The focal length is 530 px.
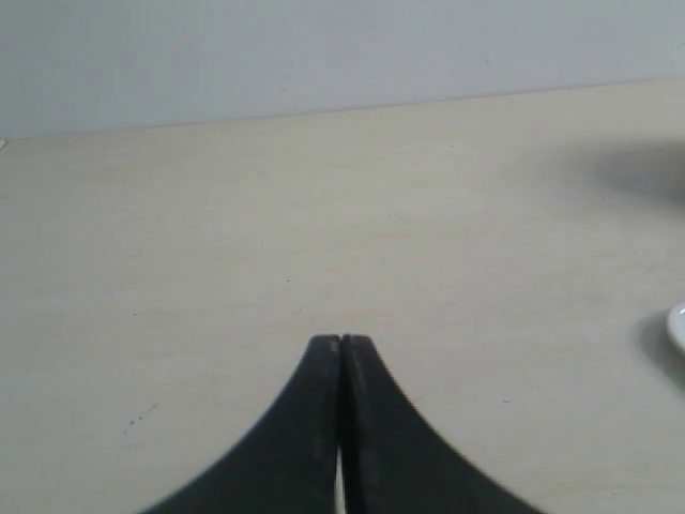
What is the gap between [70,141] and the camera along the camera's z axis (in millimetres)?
651

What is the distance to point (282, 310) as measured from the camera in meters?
0.383

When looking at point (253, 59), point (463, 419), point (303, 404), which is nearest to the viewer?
point (303, 404)

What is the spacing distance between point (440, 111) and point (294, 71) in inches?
7.27

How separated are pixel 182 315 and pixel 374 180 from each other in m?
0.233

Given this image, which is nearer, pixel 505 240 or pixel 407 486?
pixel 407 486

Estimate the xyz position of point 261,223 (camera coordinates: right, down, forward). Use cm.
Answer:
(-7.1, -0.9, 47.7)

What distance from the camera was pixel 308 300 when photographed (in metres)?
0.389

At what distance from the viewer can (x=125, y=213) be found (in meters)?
0.506

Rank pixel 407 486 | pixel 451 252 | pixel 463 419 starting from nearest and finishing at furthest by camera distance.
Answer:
pixel 407 486 < pixel 463 419 < pixel 451 252

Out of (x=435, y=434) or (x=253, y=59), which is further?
(x=253, y=59)

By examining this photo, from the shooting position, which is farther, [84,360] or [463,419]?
[84,360]

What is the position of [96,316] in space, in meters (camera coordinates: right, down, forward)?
(-0.180, 0.061, 0.392)

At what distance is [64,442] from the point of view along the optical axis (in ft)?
1.010

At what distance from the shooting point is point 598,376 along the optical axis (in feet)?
1.044

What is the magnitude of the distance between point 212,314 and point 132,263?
103 mm

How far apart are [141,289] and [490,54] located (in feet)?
1.608

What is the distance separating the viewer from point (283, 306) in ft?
1.266

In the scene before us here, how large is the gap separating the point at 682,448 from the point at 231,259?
0.325 m

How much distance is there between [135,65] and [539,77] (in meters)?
0.496

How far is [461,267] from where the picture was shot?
40.7 cm

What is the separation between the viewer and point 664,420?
292 mm

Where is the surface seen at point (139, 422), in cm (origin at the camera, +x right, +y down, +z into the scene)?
(-11.9, 11.2, 31.5)
